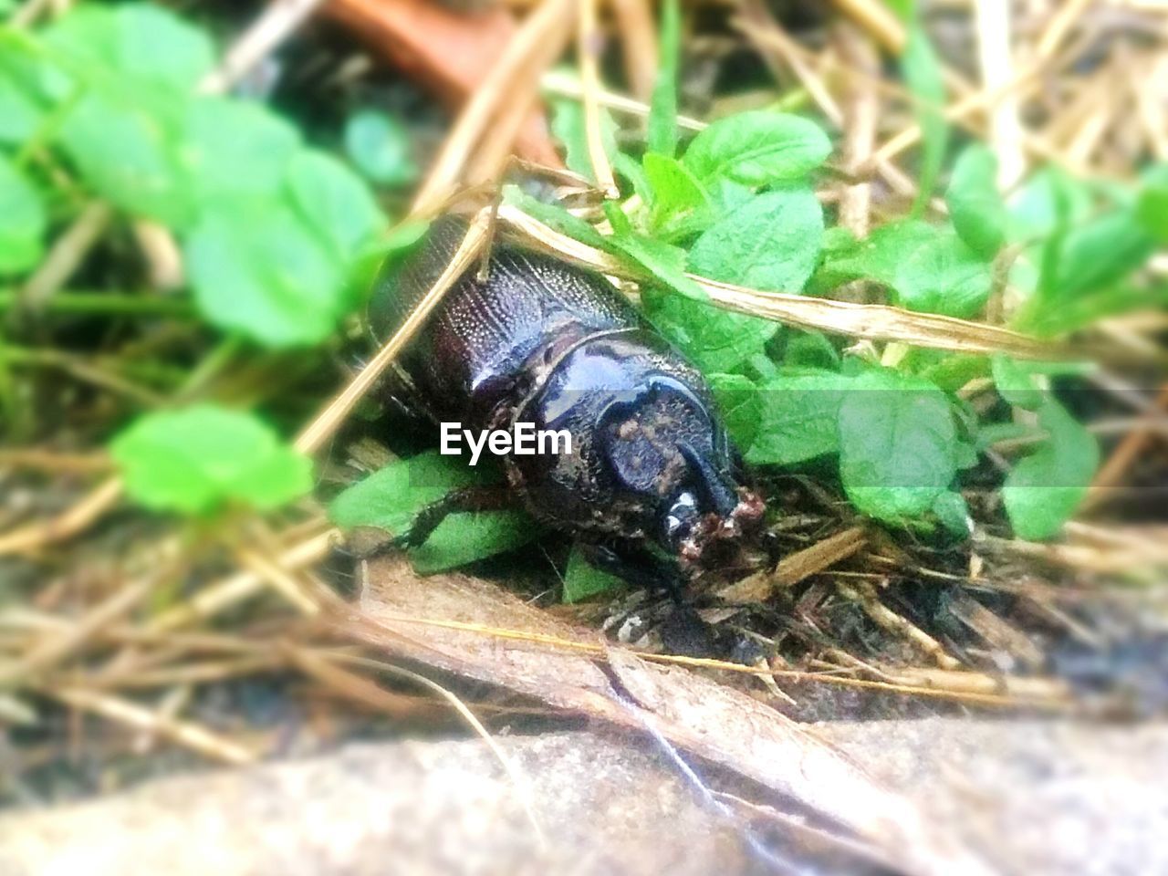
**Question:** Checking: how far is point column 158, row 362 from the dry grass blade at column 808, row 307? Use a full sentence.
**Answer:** Point column 158, row 362 and the dry grass blade at column 808, row 307 are 5.4 centimetres apart.

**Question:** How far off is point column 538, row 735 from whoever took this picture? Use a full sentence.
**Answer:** From the lens, point column 538, row 735 is about 12.1 centimetres away.

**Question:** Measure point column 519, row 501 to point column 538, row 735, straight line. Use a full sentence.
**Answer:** The direct distance between point column 519, row 501 and point column 538, row 735 works out to 2.7 centimetres.

